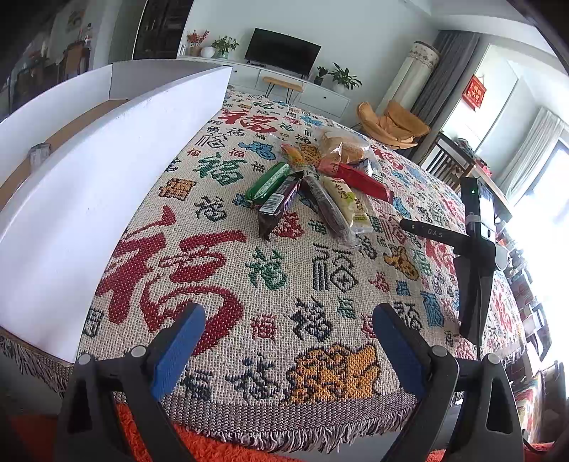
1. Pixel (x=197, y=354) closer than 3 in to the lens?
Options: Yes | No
No
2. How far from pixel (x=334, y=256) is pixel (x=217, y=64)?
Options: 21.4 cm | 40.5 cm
40.5 cm
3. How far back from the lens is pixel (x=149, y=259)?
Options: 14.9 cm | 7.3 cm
14.9 cm
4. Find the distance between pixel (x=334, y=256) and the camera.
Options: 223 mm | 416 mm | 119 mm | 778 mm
223 mm
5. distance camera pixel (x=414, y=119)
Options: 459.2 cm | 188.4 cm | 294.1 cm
188.4 cm
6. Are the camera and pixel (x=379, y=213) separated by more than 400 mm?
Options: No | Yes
No
